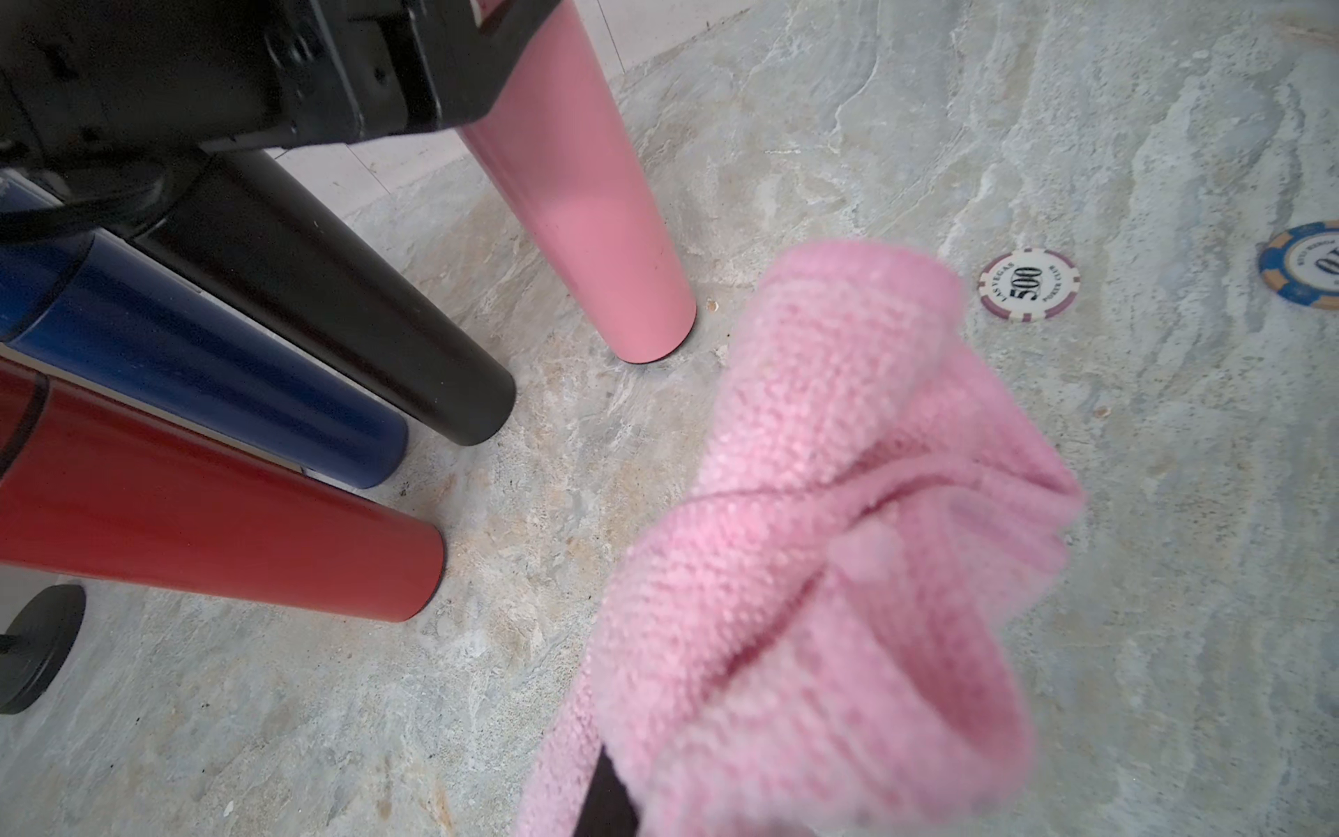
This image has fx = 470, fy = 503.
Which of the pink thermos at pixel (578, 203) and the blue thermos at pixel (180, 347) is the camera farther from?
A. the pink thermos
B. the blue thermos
B

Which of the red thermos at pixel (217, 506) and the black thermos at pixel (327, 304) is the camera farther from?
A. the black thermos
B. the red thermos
A

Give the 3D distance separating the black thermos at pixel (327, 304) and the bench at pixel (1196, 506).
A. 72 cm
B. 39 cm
B

